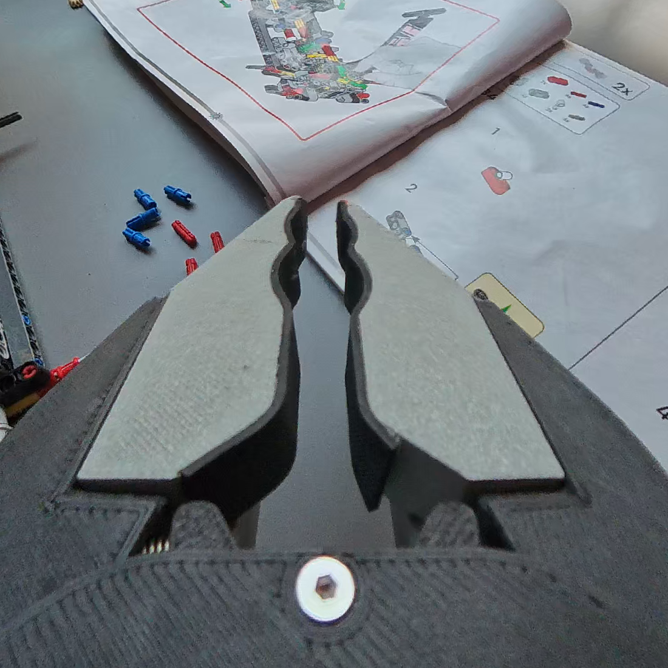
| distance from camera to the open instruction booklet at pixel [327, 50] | 9.8 in. |
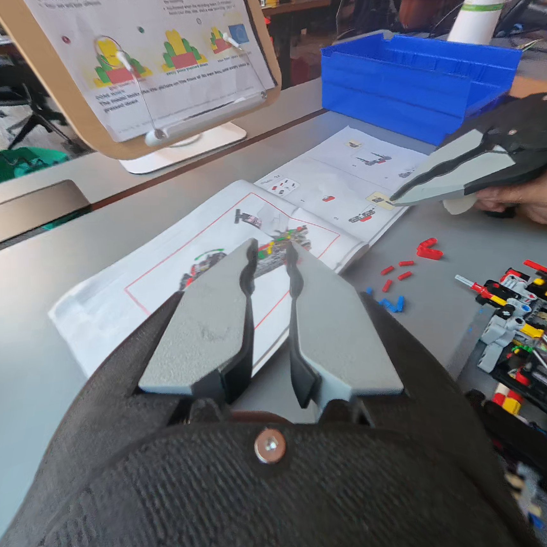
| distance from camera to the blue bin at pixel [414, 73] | 15.5 in. |
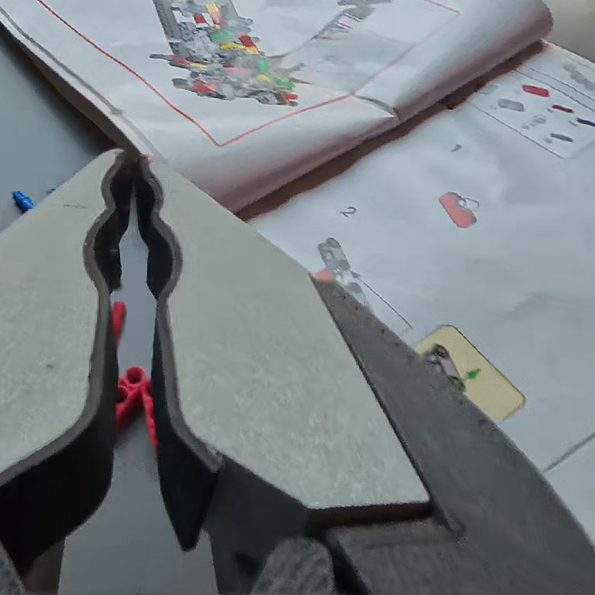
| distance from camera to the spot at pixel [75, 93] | 9.8 in. |
